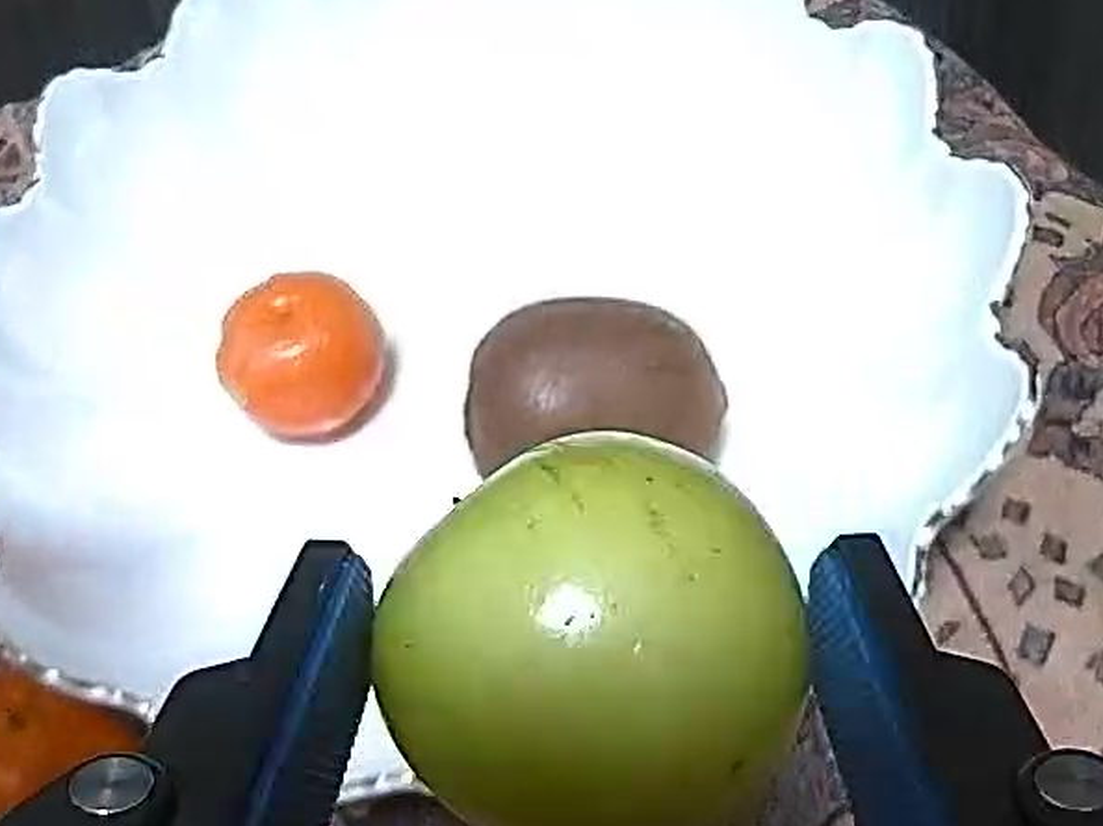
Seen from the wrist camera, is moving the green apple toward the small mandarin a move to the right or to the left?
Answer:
left
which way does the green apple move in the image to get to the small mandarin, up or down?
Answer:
up
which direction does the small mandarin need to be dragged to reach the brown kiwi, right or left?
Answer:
right
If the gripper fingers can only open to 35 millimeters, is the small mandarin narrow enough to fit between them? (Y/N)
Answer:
N.
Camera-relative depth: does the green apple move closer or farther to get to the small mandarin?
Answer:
farther
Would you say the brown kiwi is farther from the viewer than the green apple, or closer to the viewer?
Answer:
farther
